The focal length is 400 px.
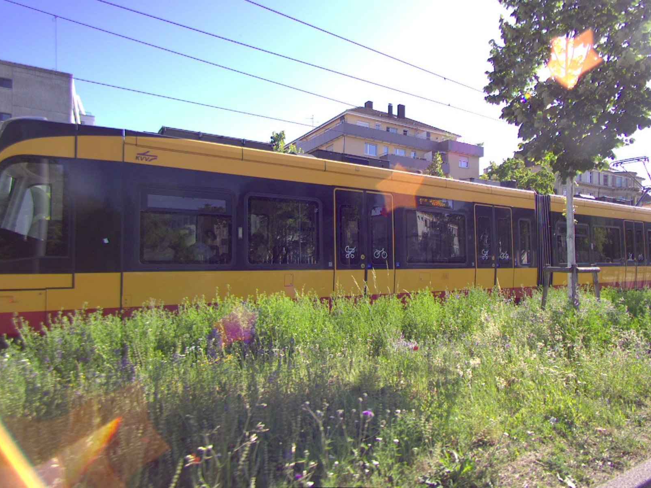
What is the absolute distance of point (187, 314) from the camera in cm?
602

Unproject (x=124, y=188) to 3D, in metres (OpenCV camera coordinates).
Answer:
(-3.03, -0.80, 6.14)

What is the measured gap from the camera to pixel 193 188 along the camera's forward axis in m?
6.62

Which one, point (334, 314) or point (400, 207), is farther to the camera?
point (400, 207)

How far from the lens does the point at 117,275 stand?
6033 mm

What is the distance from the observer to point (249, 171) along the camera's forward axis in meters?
7.11

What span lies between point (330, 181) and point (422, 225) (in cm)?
339

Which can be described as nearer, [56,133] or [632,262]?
[56,133]

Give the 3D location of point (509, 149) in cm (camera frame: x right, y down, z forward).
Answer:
(295, -146, 634)

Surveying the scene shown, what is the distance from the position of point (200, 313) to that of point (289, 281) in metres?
2.06

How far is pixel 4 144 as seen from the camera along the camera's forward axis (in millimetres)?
5480

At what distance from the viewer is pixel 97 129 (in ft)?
19.7

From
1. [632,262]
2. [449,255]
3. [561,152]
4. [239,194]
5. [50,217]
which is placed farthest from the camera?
[632,262]

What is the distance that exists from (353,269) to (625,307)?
4881 millimetres

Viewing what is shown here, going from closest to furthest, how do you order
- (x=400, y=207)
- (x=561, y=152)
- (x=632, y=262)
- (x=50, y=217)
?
(x=50, y=217)
(x=561, y=152)
(x=400, y=207)
(x=632, y=262)

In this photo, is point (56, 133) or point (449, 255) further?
point (449, 255)

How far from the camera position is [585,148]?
592 cm

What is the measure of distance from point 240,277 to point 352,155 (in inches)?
141

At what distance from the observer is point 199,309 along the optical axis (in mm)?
5878

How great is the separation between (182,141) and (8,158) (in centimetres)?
227

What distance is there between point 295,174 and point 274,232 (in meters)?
1.15

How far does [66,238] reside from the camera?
579 centimetres

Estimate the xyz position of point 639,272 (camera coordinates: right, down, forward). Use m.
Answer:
(11.64, 1.02, 14.47)
